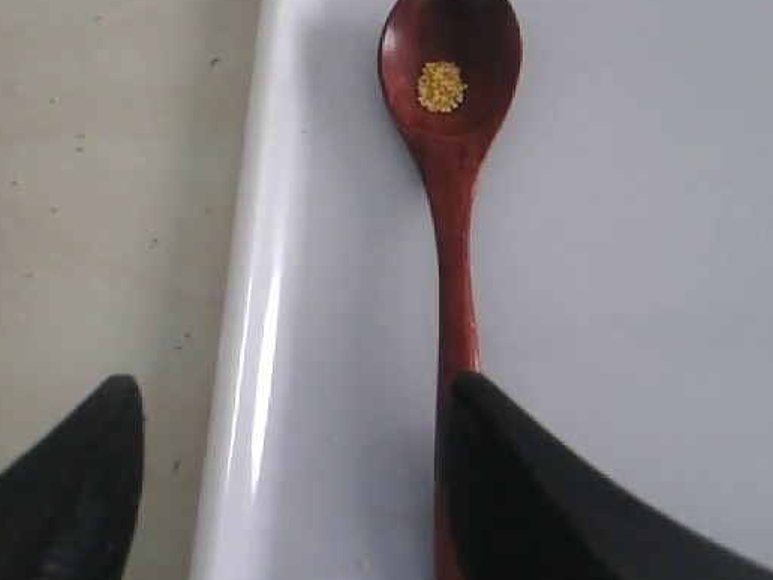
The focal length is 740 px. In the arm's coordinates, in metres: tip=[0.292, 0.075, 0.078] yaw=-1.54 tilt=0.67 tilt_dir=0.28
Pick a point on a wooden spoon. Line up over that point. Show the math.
Wooden spoon: pixel (451, 131)
Going straight down, the gripper lands at: (352, 441)
Error right in the picture ≈ 0.031 m
Error up in the picture ≈ 0.088 m
Picture right, in the arm's axes = (cos(yaw), sin(yaw)) = (cos(-1.54), sin(-1.54)) = (0.031, -1.000)
Picture up, in the arm's axes = (-sin(yaw), cos(yaw)) = (1.000, 0.031)
Move = error right × picture right + error up × picture up = 0.031 × (0.031, -1.000) + 0.088 × (1.000, 0.031) = (0.089, -0.028) m
New position = tip + move = (0.292, 0.075) + (0.089, -0.028) = (0.381, 0.047) m
Distance to move = √(0.089² + (-0.028)²) = 0.093 m
Lined up before moving (within 0.02 m)? 0.093 ≥ 0.02, so no
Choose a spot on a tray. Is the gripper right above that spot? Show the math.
Tray: pixel (316, 282)
Going straight down, the gripper lands at: (352, 441)
Error right in the picture ≈ -0.011 m
Error up in the picture ≈ 0.045 m
Picture right, in the arm's axes = (cos(yaw), sin(yaw)) = (cos(-1.54), sin(-1.54)) = (0.031, -1.000)
Picture up, in the arm's axes = (-sin(yaw), cos(yaw)) = (1.000, 0.031)
Move = error right × picture right + error up × picture up = -0.011 × (0.031, -1.000) + 0.045 × (1.000, 0.031) = (0.045, 0.012) m
New position = tip + move = (0.292, 0.075) + (0.045, 0.012) = (0.337, 0.087) m
Distance to move = √(0.045² + 0.012²) = 0.047 m
Lined up (within 0.02 m)? 0.047 ≥ 0.02, so no
